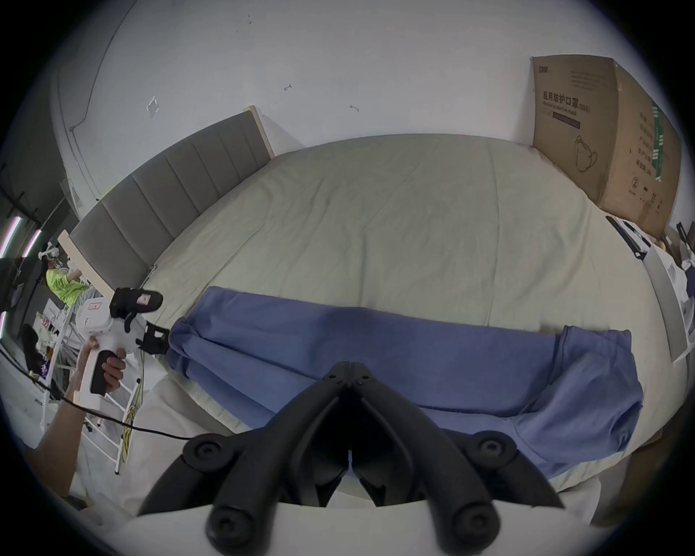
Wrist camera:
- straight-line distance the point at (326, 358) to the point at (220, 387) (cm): 15.0
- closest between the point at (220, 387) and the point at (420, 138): point at (220, 387)
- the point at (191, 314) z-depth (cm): 30.4
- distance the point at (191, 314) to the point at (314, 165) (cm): 66.0
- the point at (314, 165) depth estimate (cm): 70.9
